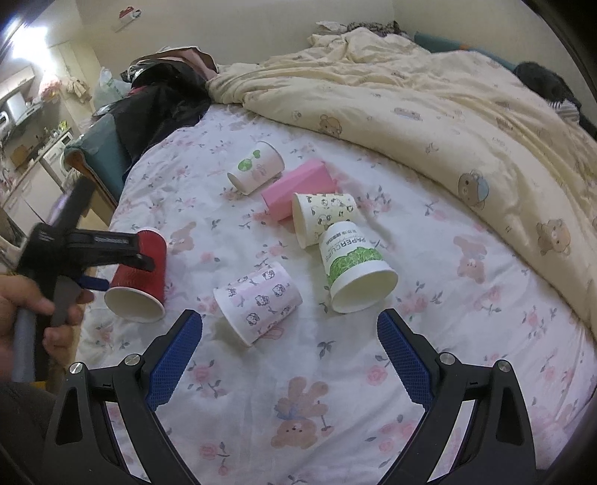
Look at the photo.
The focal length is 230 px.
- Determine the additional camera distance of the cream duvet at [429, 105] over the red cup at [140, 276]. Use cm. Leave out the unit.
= 10.5
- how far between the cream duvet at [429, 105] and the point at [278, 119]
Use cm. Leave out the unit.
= 35.4
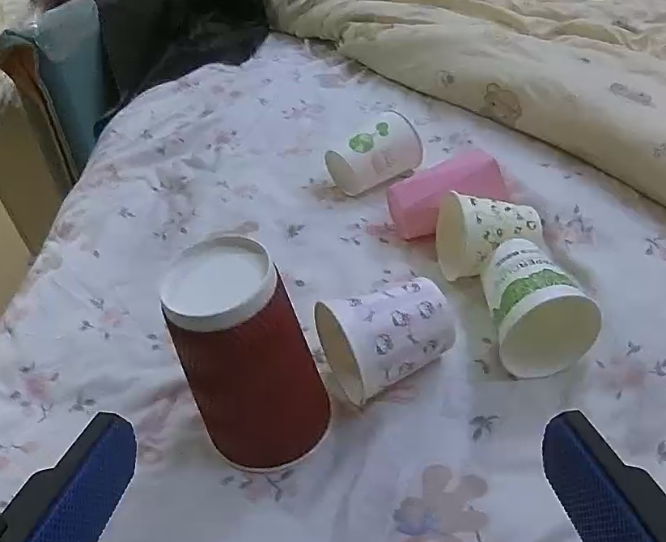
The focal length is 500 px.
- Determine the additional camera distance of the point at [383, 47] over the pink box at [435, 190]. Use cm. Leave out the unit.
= 26.9
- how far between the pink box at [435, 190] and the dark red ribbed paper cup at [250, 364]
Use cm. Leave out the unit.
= 23.9
